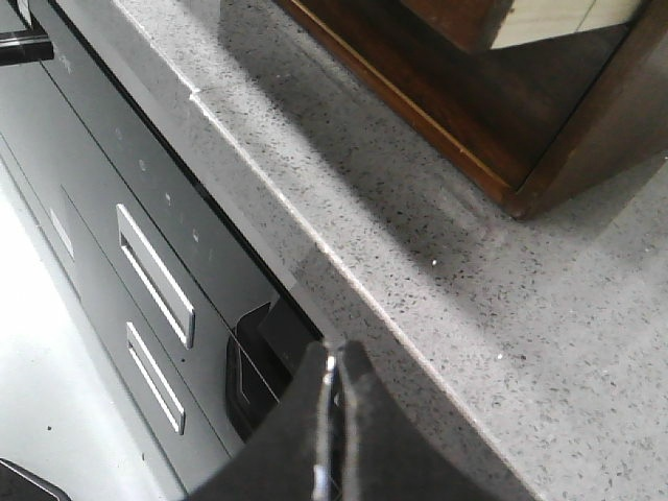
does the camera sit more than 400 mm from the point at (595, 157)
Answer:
No.
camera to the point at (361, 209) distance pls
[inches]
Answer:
About 10.9 in.
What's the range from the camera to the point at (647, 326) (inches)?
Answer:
About 10.7 in.
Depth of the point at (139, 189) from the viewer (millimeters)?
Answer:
About 510 mm.
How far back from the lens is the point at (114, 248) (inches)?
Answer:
About 26.5 in.
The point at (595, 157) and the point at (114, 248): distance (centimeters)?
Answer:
About 58.4 cm.
